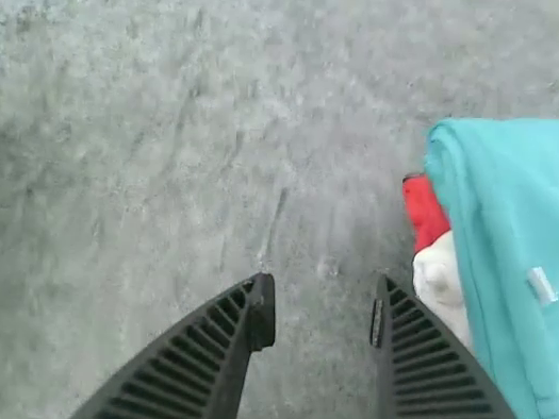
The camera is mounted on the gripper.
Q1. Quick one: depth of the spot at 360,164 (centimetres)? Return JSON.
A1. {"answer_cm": 30.1}

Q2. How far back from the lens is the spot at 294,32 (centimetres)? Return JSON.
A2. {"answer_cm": 33.4}

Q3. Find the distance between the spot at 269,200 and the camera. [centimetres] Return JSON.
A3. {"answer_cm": 29.0}

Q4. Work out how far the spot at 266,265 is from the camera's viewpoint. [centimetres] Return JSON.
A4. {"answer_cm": 27.6}

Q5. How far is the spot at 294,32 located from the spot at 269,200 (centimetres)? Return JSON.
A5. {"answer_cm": 12.6}

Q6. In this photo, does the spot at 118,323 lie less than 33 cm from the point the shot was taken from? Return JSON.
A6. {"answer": true}

